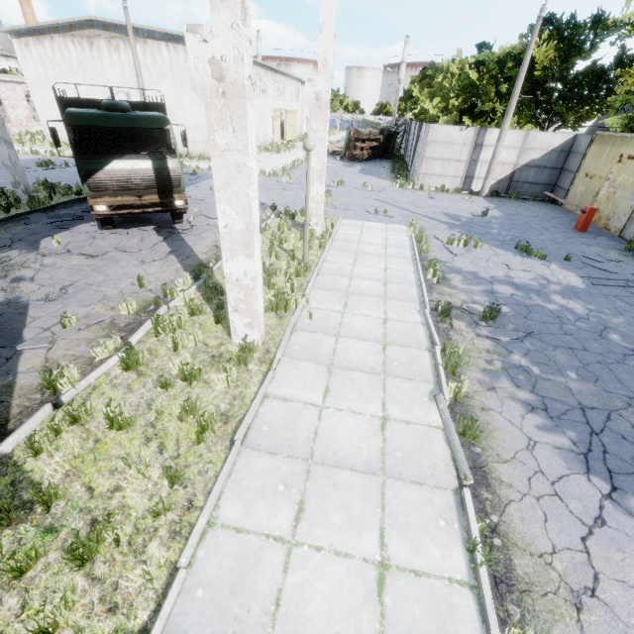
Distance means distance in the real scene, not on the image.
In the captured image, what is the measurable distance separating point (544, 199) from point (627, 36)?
8.43 m

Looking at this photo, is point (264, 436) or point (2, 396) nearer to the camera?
point (264, 436)

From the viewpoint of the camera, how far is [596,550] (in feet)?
12.0

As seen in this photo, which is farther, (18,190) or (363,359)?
(18,190)

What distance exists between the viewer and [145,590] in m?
3.14

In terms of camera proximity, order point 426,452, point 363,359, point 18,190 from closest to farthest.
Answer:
point 426,452, point 363,359, point 18,190

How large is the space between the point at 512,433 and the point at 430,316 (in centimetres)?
336

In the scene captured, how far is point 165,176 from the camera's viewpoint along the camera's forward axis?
1036cm

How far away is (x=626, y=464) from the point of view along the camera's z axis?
15.2 ft

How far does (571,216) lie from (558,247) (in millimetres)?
6617

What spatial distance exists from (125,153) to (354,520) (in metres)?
13.5

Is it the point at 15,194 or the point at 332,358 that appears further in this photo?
the point at 15,194

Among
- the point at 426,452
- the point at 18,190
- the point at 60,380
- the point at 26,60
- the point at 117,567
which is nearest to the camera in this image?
the point at 117,567

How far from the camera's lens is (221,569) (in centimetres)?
332

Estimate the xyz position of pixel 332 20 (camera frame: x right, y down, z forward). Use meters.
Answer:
(0.43, -8.31, 8.88)

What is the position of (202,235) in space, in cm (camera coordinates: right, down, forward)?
(-422, -301, 1169)

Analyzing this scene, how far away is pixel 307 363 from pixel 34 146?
36.7 metres

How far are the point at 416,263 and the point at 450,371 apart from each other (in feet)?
17.2

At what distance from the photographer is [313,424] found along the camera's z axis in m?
4.91

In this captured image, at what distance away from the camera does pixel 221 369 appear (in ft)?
19.1

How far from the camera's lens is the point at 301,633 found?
2.95 meters

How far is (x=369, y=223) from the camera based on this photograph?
14.1m

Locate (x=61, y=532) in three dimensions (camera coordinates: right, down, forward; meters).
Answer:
(-2.83, 2.39, 3.52)
